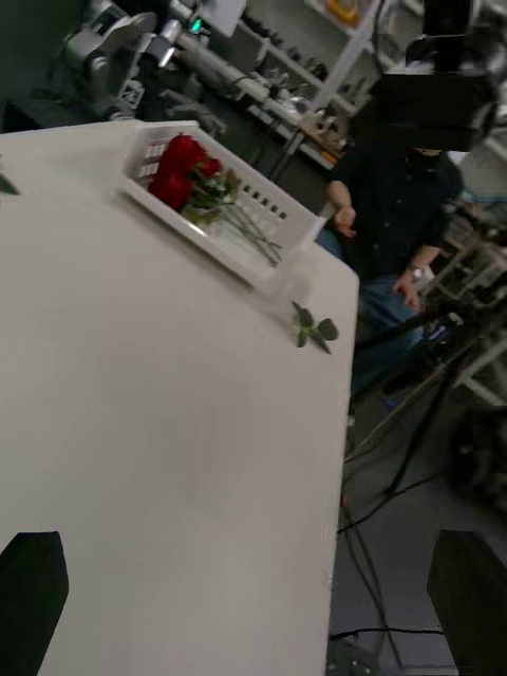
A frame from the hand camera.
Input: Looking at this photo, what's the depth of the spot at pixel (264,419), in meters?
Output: 0.551 m.
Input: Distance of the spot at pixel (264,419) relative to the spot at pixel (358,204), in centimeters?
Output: 138.8 cm.
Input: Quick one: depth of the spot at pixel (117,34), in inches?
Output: 72.7 in.
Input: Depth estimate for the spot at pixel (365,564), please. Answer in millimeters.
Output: 1476 mm.
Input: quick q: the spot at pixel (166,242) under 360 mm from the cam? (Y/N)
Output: N.
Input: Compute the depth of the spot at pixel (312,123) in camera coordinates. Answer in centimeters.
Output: 282.5 cm.
